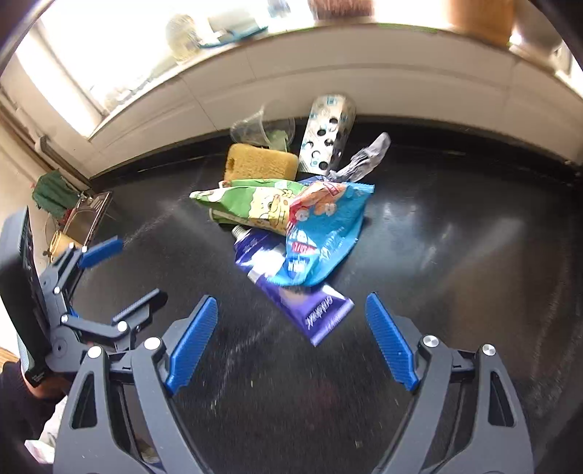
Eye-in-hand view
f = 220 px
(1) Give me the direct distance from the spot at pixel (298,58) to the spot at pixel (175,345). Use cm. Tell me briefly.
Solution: Around 28.7 cm.
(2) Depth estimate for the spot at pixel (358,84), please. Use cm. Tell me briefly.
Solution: It's roughly 21.3 cm from the lens.
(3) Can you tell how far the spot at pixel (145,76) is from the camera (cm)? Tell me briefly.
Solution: Looks like 26.6 cm.
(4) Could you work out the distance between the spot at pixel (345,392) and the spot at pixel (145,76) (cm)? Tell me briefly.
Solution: I'd say 55.6 cm.
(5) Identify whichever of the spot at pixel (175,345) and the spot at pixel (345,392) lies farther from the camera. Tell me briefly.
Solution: That's the spot at pixel (345,392).
